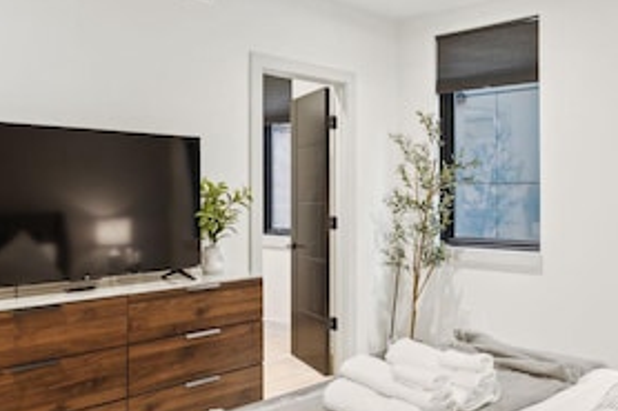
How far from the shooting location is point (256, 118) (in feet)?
13.4

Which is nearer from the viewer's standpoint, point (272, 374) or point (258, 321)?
point (258, 321)

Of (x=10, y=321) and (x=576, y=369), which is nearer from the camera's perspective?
(x=576, y=369)

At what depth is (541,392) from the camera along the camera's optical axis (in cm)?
215

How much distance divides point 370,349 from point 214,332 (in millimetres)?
1711

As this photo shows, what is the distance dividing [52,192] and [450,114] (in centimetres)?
290

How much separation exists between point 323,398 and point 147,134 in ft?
6.35

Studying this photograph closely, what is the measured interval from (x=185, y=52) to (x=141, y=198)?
91 cm

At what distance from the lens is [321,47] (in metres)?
4.49

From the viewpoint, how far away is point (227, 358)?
11.6ft

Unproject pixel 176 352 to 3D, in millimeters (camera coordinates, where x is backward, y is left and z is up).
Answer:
(-3322, 623, -709)

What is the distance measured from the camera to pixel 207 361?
345cm

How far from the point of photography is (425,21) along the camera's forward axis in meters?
4.87

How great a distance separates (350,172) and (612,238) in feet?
6.02

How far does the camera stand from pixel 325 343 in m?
4.81

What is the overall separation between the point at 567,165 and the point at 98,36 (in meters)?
2.84

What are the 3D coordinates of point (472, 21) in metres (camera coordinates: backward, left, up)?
(-4.55, -1.18, 1.33)

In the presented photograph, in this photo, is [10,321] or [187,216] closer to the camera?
[10,321]

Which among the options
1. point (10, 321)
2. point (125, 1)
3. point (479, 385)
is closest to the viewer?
point (479, 385)

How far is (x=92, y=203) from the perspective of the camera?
3.28 m

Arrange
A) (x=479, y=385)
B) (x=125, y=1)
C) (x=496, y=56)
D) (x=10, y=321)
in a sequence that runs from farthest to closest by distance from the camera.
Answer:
(x=496, y=56) > (x=125, y=1) > (x=10, y=321) > (x=479, y=385)

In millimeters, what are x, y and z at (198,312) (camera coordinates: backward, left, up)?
(-3410, 533, -532)

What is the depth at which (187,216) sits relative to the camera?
3.66m
